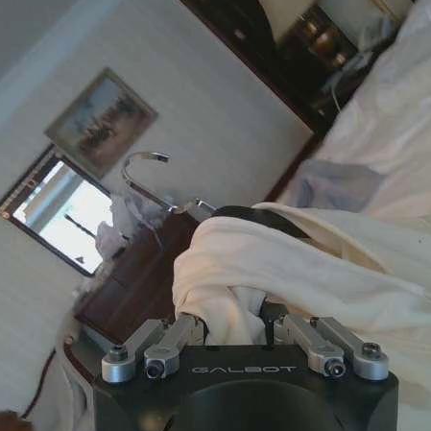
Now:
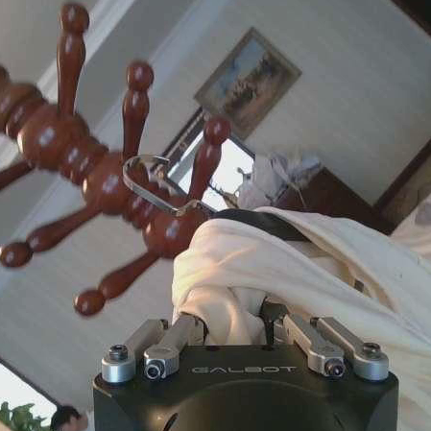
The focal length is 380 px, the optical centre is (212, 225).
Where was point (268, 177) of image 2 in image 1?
[123, 216]
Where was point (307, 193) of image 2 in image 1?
[162, 232]
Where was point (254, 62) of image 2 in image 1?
[110, 101]
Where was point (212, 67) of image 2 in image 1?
[65, 103]
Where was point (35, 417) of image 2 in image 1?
out of view
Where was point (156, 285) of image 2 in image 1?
[1, 340]
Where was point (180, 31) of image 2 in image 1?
[29, 64]
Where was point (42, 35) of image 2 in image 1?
out of view
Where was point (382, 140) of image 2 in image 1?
[236, 181]
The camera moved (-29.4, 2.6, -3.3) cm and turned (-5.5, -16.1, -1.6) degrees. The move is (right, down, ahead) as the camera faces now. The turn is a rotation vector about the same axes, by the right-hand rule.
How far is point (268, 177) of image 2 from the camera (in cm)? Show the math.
Same point in image 1: (123, 216)
Lens distortion: small
With the camera's turn undone = (123, 216) rotated by (5.5, 16.1, 1.6) degrees = (232, 179)
Shift in x = 232 - 268 = -36 px
Pixels from centre = 232 - 212 = 20 px
Depth = (focal length · move right - pixels from centre · move ahead) / shift = (380 · (-29.4) - 20 · (-3.3)) / (-36) = (-11172 - (-66)) / (-36) = -11106 / (-36) = 308.5 cm
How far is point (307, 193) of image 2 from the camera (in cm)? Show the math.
Same point in image 1: (162, 232)
Lens distortion: small
With the camera's turn undone = (162, 232) rotated by (5.5, 16.1, 1.6) degrees = (270, 195)
Shift in x = 270 - 307 = -37 px
Pixels from centre = 270 - 212 = 58 px
Depth = (focal length · move right - pixels from centre · move ahead) / shift = (380 · (-29.4) - 58 · (-3.3)) / (-37) = (-11172 - (-191.4)) / (-37) = -10980.6 / (-37) = 296.8 cm
